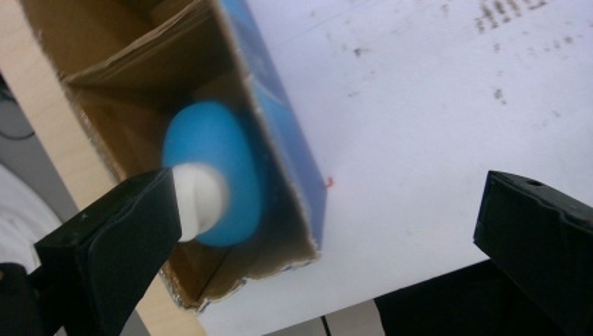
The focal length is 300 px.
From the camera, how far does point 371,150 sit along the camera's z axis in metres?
0.318

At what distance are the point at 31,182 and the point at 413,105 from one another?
4.752ft

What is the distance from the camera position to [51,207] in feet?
3.882

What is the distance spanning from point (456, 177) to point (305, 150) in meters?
0.161

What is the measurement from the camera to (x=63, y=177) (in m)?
0.385

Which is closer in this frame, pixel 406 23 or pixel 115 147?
pixel 115 147

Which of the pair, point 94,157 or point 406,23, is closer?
point 406,23

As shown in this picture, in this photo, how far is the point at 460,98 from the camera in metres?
0.301

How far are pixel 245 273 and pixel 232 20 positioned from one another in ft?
0.490

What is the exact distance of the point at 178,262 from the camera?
0.641 feet

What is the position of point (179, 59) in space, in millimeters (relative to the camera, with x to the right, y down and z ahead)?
(-83, -77, 213)

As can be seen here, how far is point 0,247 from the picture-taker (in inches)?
43.88

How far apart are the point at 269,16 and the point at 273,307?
322mm

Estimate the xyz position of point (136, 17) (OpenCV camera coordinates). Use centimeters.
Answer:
(-14.9, -14.0, 28.0)

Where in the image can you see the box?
(283, 143)

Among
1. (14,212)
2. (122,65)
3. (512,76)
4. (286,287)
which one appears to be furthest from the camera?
(14,212)

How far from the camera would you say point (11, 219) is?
112.7 centimetres

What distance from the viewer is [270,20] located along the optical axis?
0.304 meters
